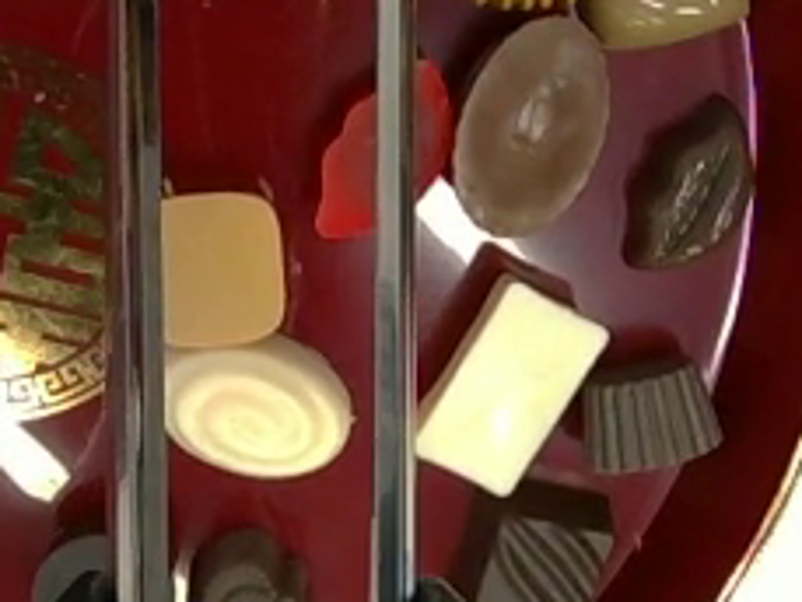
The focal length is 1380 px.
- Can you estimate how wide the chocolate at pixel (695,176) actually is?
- About 0.8 in, judging by the image.
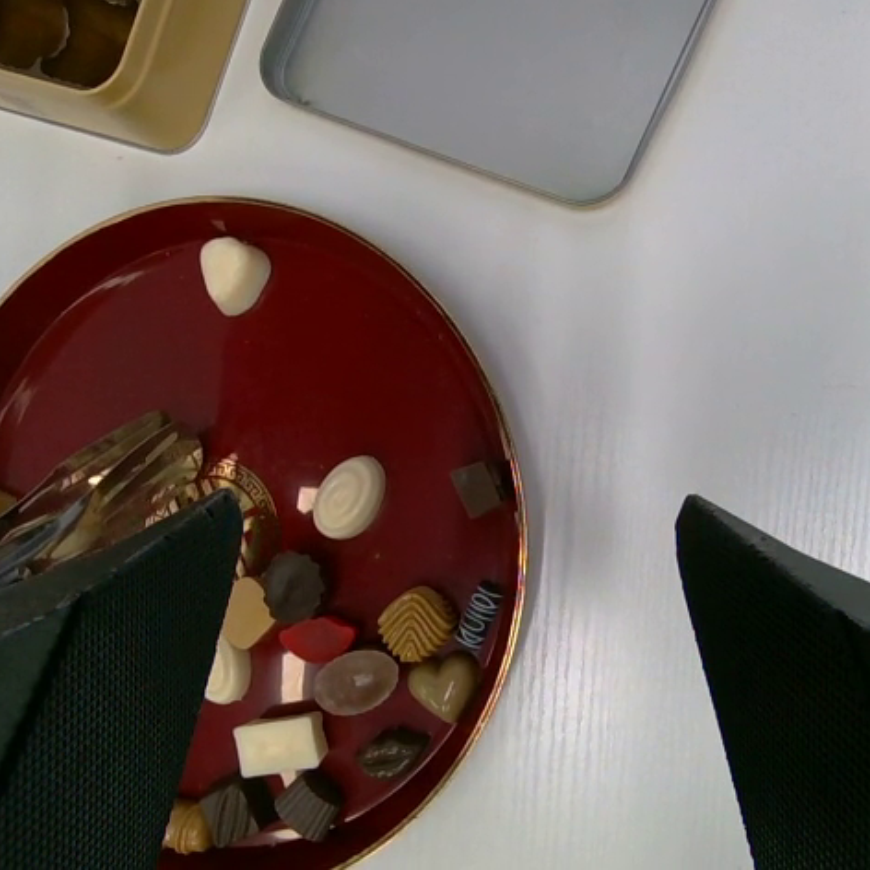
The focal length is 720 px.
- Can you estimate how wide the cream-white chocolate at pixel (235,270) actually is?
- About 1.2 in, judging by the image.
